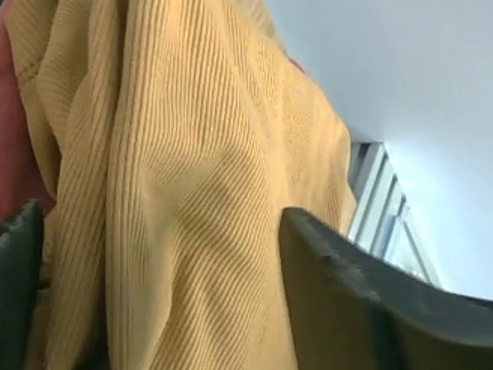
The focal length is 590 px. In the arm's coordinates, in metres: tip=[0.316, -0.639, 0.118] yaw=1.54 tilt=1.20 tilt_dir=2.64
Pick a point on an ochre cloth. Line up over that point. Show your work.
Ochre cloth: pixel (175, 124)
Spot straight below the gripper: (165, 213)
Error right in the image ~ -0.002 m
Error up in the image ~ 0.023 m
Image right, in the arm's axes = (cos(yaw), sin(yaw)) = (cos(1.54), sin(1.54)) = (0.031, 1.000)
Image up, in the arm's axes = (-sin(yaw), cos(yaw)) = (-1.000, 0.031)
Move = error right * image right + error up * image up = -0.002 * (0.031, 1.000) + 0.023 * (-1.000, 0.031) = (-0.023, -0.001) m
New position = tip + move = (0.316, -0.639) + (-0.023, -0.001) = (0.293, -0.640) m
Length of the move = sqrt((-0.023)**2 + (-0.001)**2) = 0.023 m
Lined up already (within 0.02 m)? 0.023 >= 0.02, so no
